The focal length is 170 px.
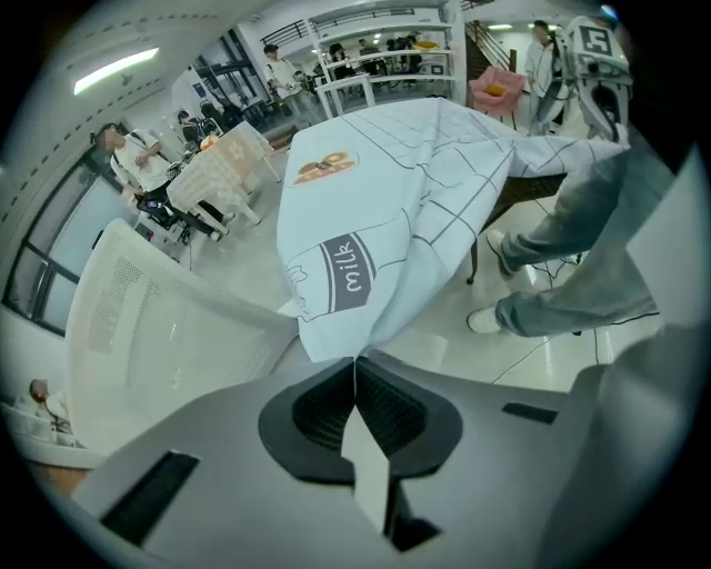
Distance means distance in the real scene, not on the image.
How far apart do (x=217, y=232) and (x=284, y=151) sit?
1808mm

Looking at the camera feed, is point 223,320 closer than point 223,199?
Yes

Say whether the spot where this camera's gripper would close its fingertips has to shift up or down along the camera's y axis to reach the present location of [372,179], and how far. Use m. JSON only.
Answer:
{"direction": "up", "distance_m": 0.211}

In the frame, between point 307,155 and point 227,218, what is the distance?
1.954 m

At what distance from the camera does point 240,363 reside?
0.256 meters

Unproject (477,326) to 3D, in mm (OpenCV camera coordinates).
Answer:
(560, 216, 640)

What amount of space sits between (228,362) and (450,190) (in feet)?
1.445

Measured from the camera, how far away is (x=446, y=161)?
0.222 metres

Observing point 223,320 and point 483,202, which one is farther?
point 223,320

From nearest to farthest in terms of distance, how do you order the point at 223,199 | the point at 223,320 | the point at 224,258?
1. the point at 223,320
2. the point at 223,199
3. the point at 224,258

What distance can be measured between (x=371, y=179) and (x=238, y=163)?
1.548 m

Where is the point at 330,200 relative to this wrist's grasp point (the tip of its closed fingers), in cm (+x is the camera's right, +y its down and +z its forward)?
(-4.3, -17.3, 13.2)

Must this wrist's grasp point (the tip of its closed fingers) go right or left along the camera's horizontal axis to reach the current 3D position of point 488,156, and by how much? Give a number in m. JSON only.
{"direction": "right", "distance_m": 0.229}

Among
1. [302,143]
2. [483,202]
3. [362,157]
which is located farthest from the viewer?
[302,143]

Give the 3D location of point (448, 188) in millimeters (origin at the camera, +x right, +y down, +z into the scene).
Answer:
(132, -126, 198)

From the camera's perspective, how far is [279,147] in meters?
2.456

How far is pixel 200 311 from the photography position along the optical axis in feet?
0.629

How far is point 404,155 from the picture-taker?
26.1 centimetres

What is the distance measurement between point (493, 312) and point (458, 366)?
0.279 meters

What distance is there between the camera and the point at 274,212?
1.452 m

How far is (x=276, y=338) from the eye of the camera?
0.336m

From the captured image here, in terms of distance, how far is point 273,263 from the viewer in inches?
45.90

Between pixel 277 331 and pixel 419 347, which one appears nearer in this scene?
pixel 419 347

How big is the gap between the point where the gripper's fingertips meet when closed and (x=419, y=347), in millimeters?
152

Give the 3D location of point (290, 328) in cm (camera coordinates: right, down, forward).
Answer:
(-14.5, 11.6, 36.5)

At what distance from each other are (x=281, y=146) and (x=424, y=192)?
351.7 centimetres

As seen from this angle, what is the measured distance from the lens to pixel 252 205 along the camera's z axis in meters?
1.663
